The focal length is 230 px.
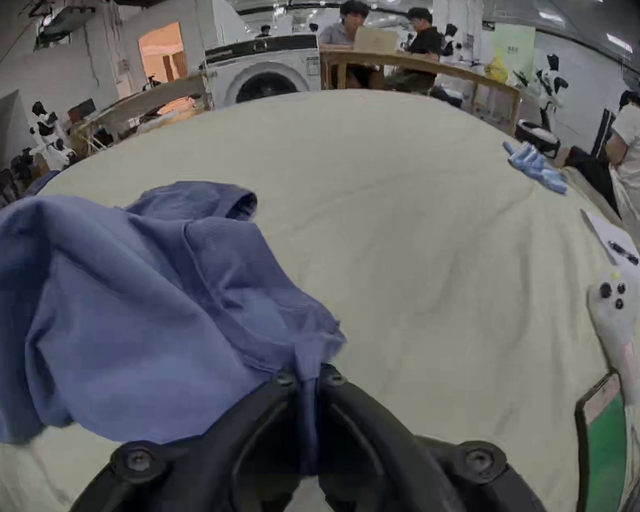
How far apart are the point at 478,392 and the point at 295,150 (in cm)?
33.0

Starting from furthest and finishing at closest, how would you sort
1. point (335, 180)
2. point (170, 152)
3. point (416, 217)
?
1. point (170, 152)
2. point (335, 180)
3. point (416, 217)

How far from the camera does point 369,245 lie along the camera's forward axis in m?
0.175

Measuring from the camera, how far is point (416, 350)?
0.397ft

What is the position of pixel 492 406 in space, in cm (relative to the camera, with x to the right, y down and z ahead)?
(9.8, 8.3, 9.0)

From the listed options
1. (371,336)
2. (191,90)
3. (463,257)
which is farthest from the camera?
(191,90)

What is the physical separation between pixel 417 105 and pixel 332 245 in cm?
64.8

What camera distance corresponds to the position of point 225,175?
26.9 cm

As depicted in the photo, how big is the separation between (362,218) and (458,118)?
0.578 meters

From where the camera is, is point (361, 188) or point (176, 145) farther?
point (176, 145)

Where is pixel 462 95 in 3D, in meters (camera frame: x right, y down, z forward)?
(2.358, -2.635, 2.809)

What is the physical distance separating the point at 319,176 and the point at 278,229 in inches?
3.72

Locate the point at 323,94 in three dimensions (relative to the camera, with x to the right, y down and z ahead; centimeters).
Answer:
(1.6, -53.1, 65.6)

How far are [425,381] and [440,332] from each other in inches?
1.28

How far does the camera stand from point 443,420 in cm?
9.3

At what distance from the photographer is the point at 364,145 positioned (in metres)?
0.315

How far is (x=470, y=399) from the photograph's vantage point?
97 millimetres

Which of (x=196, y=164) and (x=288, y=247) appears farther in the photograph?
(x=196, y=164)

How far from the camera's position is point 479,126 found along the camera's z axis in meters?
0.480

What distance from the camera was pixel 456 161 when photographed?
0.290 m

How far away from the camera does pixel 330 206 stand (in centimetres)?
21.1

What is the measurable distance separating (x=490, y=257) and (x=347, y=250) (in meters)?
0.122

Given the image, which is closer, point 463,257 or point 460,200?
point 463,257
